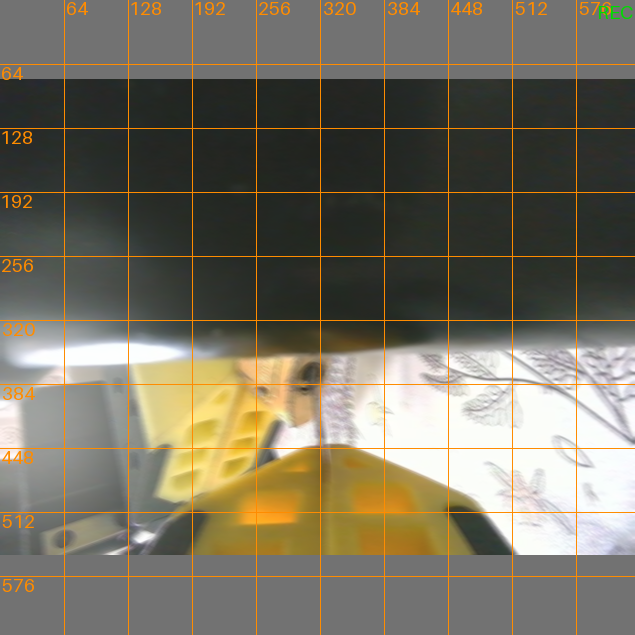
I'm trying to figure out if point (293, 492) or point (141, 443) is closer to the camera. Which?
point (293, 492)
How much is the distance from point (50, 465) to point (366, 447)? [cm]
11.7 cm
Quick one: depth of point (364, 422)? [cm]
14.2 cm
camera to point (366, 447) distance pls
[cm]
14.0 cm
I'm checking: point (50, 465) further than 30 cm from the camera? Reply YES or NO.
NO
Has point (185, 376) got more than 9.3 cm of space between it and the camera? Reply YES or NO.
YES
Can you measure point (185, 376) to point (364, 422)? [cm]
6.5 cm
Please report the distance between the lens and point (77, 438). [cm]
14.9 cm
